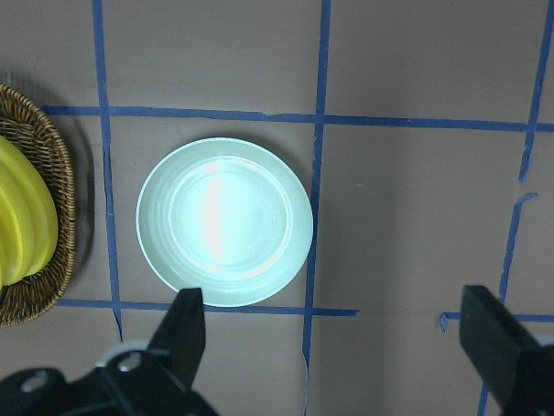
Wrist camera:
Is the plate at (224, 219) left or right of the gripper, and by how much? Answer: left 4.2 inches
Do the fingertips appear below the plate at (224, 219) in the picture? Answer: yes
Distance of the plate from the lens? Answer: approx. 19.5 inches
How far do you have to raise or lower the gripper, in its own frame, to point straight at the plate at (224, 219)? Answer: down 2.3 inches
